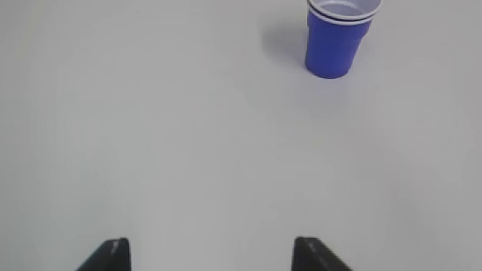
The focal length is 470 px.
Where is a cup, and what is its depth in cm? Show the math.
Pixel: (344, 3)
Endpoints: (308, 12), (362, 39)
Size in the image = √((362 − 308)² + (39 − 12)²) = 60 px
Physical size ≈ 6.0 cm
Distance = focal length × physical size ÷ size in the image = 470 × 6.0 ÷ 60 = 47.0 cm
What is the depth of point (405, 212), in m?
0.406
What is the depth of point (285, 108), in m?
0.488
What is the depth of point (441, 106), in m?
0.487
